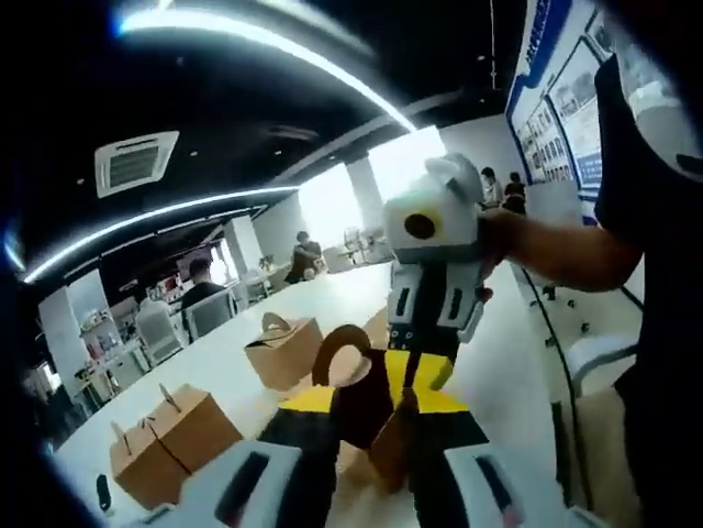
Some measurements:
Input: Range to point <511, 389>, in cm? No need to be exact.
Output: Roughly 19cm.
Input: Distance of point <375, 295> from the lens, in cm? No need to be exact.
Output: 66cm from the camera.
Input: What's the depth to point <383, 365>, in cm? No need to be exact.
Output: It's roughly 17cm from the lens.
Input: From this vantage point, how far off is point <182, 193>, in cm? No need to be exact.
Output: It's about 264cm away.
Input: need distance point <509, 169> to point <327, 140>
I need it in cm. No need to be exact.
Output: About 324cm.
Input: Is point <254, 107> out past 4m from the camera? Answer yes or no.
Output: no
